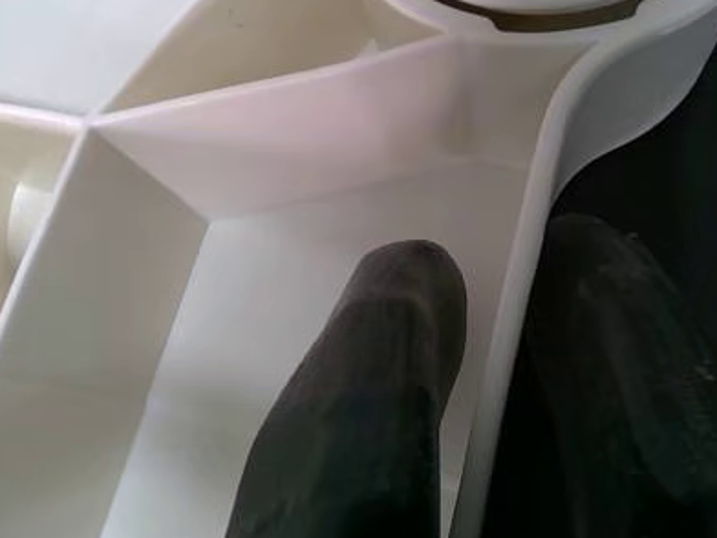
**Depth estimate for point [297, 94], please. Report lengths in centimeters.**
Looks like 8.9 centimeters.

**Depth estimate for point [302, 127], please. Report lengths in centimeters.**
Looks like 9.8 centimeters.

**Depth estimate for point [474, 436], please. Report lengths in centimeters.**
Looks like 6.9 centimeters.

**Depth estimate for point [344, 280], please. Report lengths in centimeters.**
Looks like 11.1 centimeters.

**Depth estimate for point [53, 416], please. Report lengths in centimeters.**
Looks like 10.7 centimeters.

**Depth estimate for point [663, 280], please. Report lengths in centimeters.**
Looks like 7.9 centimeters.

